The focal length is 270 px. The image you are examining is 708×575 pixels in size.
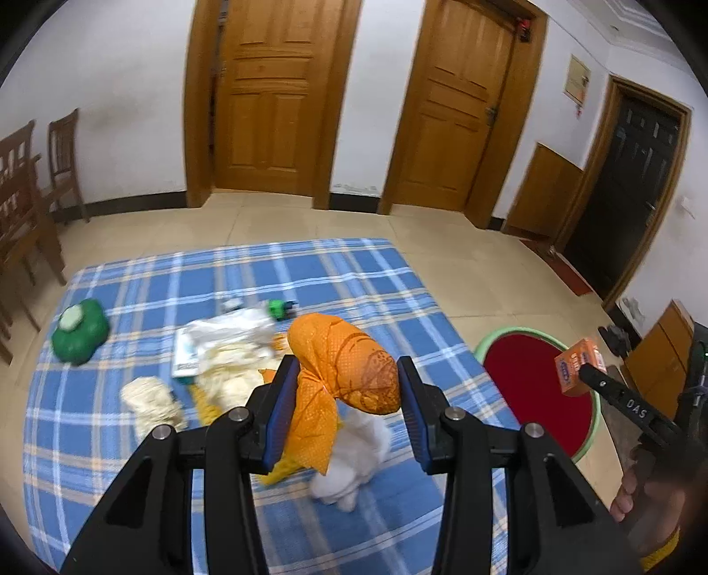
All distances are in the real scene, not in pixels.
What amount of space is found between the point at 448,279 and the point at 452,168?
1126 millimetres

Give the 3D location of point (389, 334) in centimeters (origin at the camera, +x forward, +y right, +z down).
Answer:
(30.7, 4.4, 4.8)

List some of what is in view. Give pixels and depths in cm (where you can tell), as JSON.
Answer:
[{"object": "white tissue wad", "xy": [354, 465], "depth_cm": 15.9}, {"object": "green flower-shaped container", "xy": [80, 331]}, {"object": "crumpled orange wrapper", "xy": [345, 371], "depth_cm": 11.0}, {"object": "dark door", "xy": [629, 199]}, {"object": "blue plaid tablecloth", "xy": [92, 450]}, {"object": "small green toy", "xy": [279, 307], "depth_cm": 28.8}]

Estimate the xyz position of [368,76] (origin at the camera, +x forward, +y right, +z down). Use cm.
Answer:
(120.8, 10.6, -125.0)

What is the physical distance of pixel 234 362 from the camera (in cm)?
16.2

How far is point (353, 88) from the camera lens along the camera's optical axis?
4.110ft

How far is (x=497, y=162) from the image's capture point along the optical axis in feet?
5.77

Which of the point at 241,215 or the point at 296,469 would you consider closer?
the point at 296,469

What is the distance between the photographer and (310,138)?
1.62 m

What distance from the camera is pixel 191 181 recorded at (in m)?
1.48

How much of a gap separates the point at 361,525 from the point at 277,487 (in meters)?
0.07

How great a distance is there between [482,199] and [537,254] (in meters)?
0.70

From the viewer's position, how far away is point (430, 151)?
181.0 centimetres

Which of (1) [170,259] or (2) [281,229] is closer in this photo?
(1) [170,259]

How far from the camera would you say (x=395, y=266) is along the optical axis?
41.4cm

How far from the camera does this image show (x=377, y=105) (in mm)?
1345

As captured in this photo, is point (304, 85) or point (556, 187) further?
point (556, 187)

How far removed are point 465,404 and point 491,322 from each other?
1.12 meters
